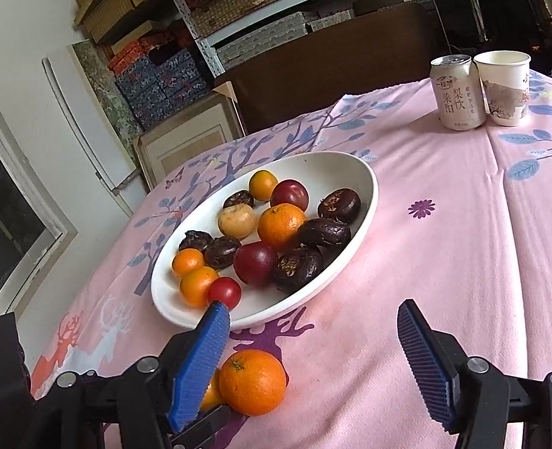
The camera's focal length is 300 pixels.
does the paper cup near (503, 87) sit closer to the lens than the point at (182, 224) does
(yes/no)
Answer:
Yes
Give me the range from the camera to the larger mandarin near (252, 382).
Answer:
166 millimetres
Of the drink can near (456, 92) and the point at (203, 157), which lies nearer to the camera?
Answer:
The drink can near (456, 92)
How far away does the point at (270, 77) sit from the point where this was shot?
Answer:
1115 millimetres
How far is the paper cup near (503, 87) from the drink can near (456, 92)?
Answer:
59 millimetres
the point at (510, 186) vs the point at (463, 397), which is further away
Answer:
The point at (510, 186)
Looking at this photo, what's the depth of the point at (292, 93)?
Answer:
1122 millimetres
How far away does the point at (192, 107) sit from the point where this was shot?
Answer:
1248 millimetres
